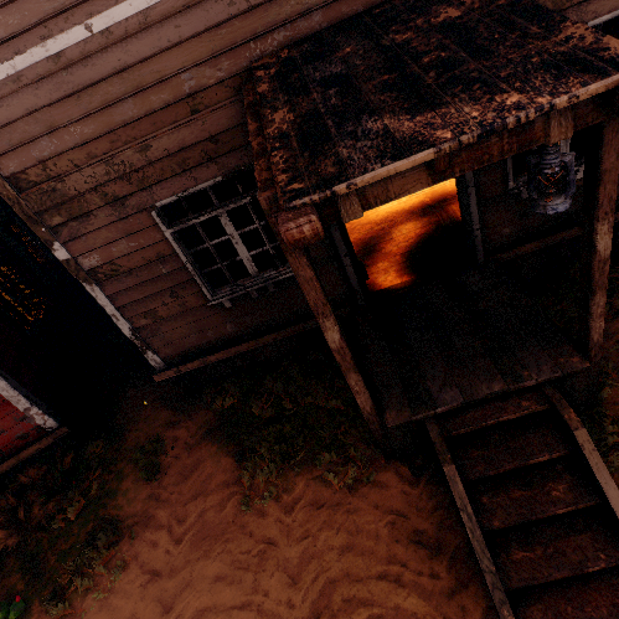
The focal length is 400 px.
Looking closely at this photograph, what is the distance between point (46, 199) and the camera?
423 cm

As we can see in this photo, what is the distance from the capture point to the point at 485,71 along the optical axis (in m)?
2.30

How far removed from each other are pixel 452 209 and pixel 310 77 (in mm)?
4089

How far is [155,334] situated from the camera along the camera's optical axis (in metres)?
5.61

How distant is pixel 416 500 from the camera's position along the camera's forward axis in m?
4.43

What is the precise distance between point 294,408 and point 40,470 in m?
3.96

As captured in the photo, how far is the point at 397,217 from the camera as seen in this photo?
269 inches

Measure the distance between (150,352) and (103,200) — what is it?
237 cm

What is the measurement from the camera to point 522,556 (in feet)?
11.8

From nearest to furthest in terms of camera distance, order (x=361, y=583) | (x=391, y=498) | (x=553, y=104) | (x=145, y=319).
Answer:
(x=553, y=104), (x=361, y=583), (x=391, y=498), (x=145, y=319)

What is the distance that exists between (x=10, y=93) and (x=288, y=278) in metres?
3.48

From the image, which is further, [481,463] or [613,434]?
[613,434]

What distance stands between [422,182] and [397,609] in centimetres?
383

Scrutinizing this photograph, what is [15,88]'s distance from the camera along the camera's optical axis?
3.53 m

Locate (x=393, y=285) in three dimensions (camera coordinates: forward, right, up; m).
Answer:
(5.52, 1.16, 0.35)

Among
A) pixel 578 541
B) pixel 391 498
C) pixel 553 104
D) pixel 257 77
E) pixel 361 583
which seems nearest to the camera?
pixel 553 104

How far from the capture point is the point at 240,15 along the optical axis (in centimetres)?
337

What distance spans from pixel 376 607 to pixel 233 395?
10.6 feet

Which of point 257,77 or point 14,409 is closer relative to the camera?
point 257,77

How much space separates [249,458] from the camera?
532 centimetres

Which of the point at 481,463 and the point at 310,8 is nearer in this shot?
the point at 310,8

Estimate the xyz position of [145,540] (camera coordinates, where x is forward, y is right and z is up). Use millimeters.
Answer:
(5015, -1987, -2756)

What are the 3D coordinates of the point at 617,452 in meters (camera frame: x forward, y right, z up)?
(4.09, 3.01, -1.37)
